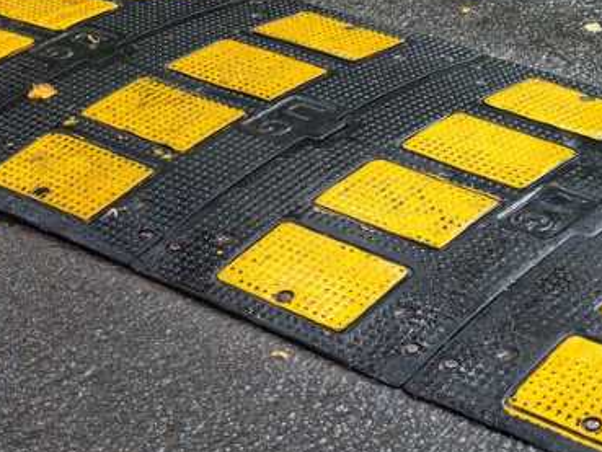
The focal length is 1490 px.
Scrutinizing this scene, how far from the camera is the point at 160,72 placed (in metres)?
5.01

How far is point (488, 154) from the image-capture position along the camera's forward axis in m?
4.44

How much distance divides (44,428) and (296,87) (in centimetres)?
174

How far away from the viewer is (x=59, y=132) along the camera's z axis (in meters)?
4.69

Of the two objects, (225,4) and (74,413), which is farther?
(225,4)

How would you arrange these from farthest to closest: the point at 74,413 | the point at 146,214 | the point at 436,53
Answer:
the point at 436,53
the point at 146,214
the point at 74,413

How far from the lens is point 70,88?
494 cm

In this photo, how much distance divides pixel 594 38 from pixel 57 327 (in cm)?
238

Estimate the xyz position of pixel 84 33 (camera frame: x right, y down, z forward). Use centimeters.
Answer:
(-77, -68, 530)

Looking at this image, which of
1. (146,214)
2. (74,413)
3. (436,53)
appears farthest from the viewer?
(436,53)

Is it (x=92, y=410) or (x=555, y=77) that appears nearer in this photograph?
(x=92, y=410)

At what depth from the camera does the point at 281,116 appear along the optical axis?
185 inches

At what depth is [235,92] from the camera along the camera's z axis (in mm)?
4858

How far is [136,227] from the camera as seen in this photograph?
4.25 metres

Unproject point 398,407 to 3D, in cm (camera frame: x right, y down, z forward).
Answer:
(23, 43, 359)

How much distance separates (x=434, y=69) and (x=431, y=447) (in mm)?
1885

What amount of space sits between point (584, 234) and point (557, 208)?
142mm

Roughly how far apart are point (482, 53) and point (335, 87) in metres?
0.65

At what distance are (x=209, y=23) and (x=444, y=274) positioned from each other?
1.82m

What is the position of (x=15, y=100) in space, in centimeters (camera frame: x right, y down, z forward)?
(-94, -41, 490)

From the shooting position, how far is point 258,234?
4.17m

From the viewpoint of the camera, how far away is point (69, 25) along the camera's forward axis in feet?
17.6
